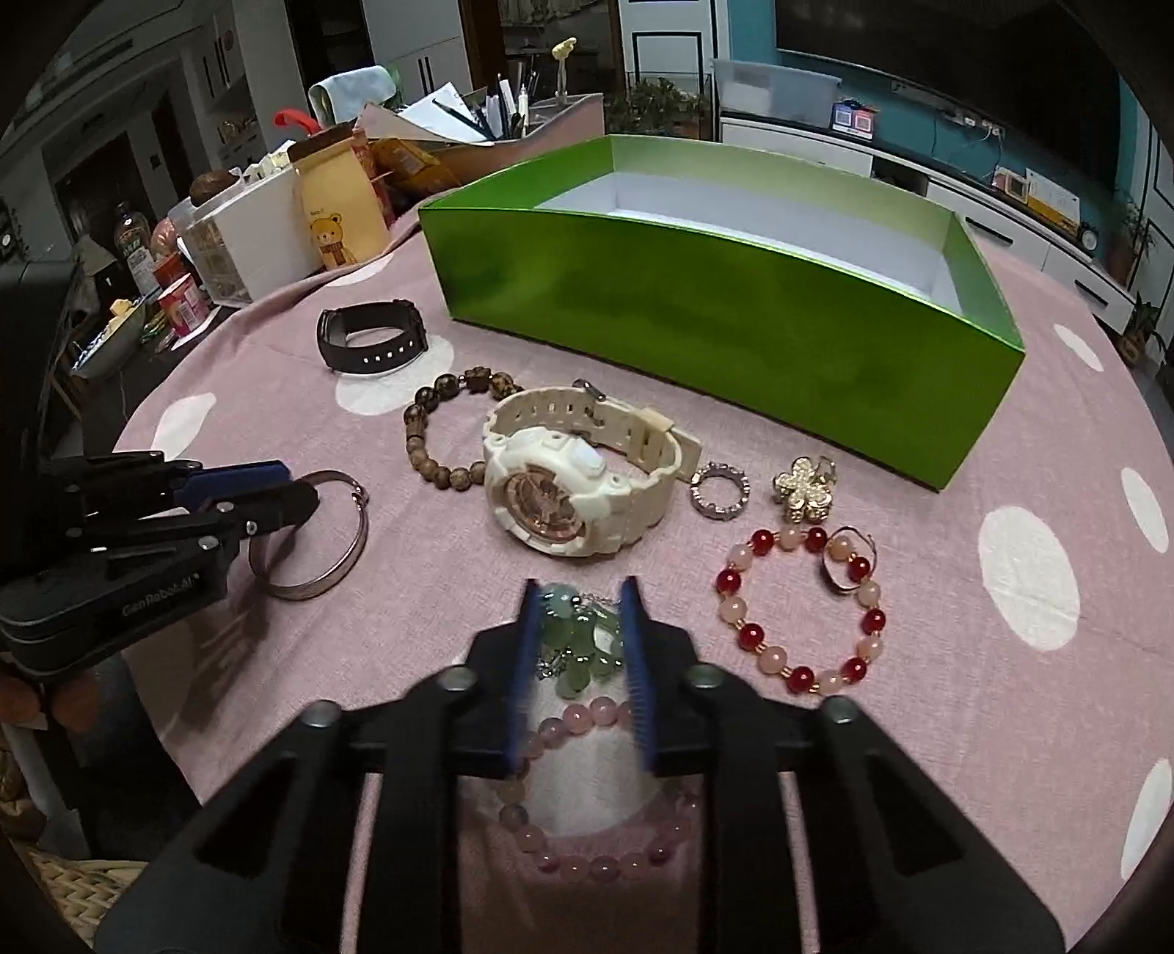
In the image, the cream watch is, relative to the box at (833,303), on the left.
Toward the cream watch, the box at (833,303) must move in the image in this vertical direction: down.
